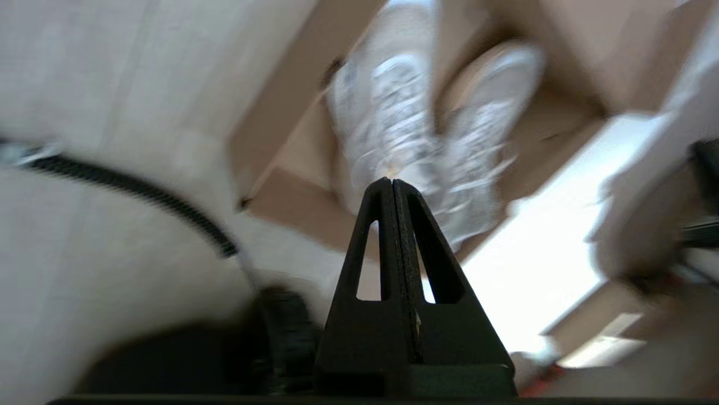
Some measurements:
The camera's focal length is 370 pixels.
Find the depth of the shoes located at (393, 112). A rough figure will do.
About 40 cm from the camera.
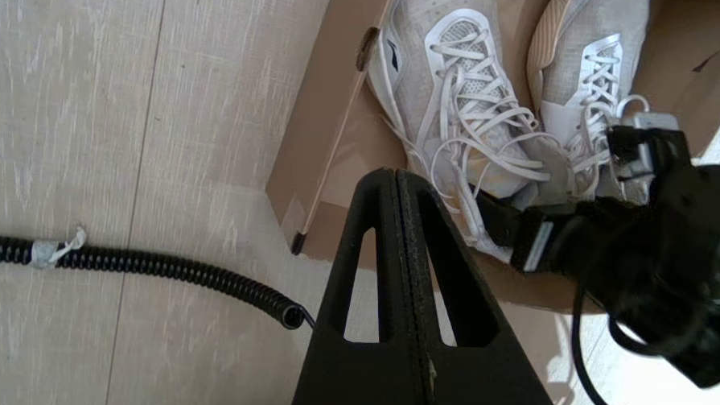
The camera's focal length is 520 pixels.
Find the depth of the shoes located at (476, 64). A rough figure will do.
About 43 cm from the camera.
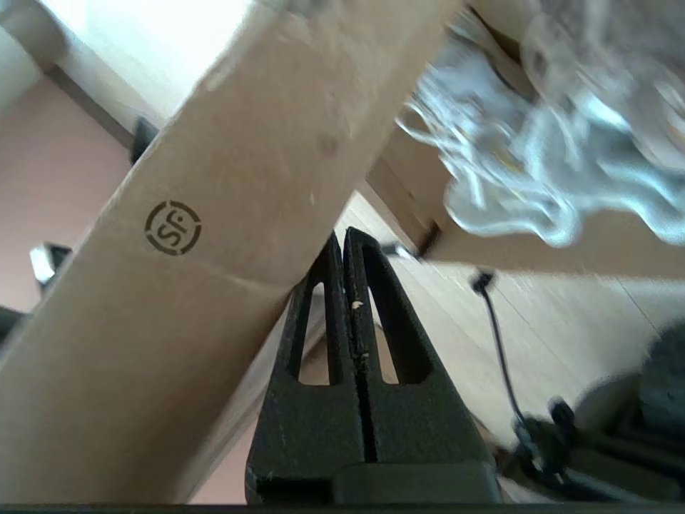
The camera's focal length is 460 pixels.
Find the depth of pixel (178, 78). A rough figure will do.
About 85 cm from the camera.
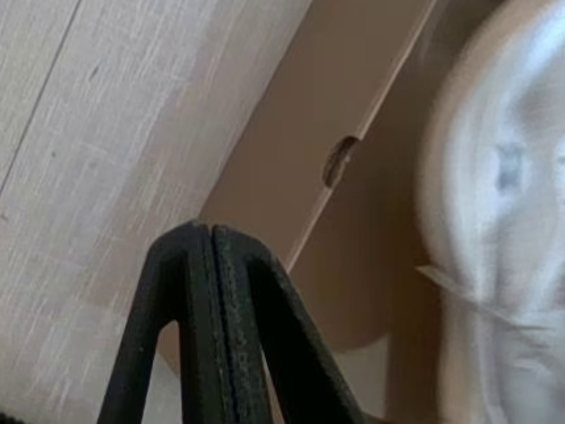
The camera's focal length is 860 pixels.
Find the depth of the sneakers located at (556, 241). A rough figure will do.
About 50 cm from the camera.
